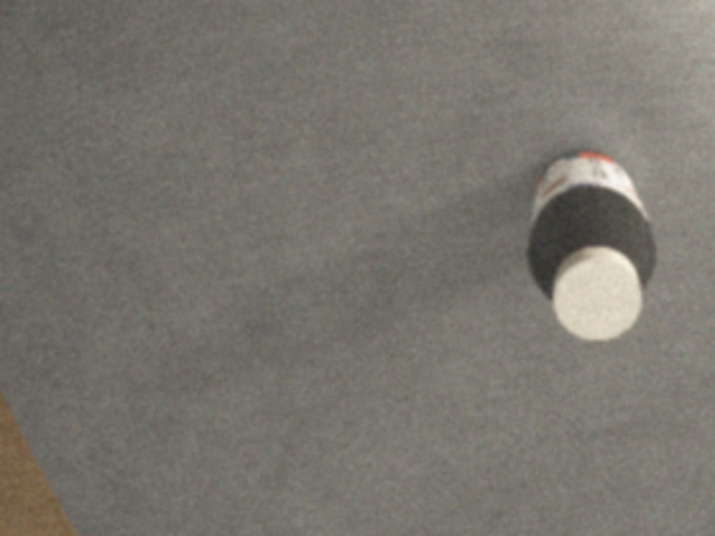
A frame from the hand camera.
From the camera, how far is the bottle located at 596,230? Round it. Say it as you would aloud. twenty-three centimetres
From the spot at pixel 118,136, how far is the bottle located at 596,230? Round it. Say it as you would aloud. thirty-three centimetres
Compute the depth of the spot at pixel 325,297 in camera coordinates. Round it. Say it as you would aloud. forty-three centimetres
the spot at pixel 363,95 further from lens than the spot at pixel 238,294 no
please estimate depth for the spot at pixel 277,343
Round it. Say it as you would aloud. forty-five centimetres
